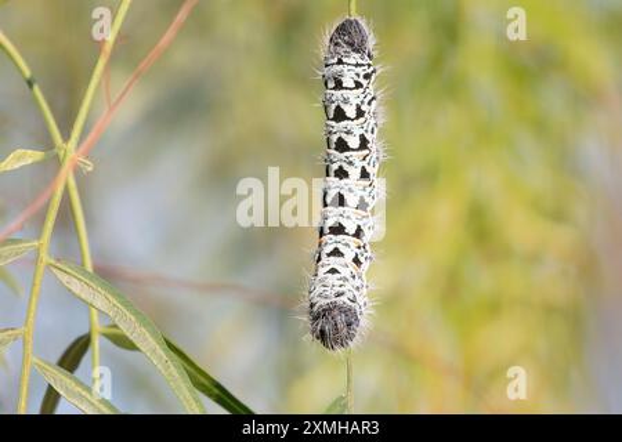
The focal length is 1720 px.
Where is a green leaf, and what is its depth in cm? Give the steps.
Position in the image: (130, 326)
Edges: (58, 261), (203, 412)
Span in pixels = √((203 − 58)² + (412 − 261)²) = 209 px
True span ≈ 3.8 cm
Distance = focal length × true span ÷ span in pixels = 1720 × 3.8 ÷ 209 = 31.3 cm
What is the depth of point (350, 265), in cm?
35.9
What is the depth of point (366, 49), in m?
0.373
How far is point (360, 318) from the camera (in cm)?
36.0
